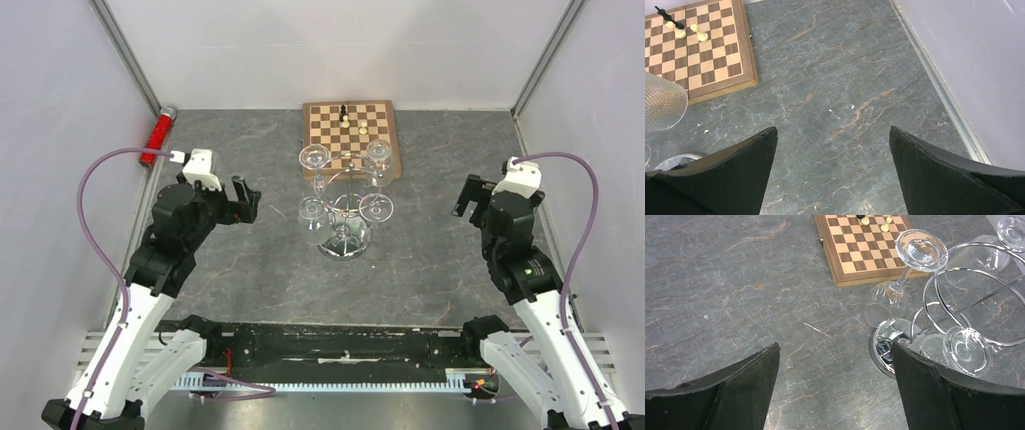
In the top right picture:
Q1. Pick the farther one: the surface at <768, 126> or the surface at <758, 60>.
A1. the surface at <758, 60>

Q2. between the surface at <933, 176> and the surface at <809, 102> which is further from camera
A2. the surface at <809, 102>

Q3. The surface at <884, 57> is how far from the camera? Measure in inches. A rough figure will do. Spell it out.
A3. eighteen inches

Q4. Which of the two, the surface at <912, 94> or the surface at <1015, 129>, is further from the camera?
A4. the surface at <912, 94>

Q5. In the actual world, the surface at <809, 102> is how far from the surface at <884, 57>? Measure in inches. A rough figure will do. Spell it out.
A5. eight inches

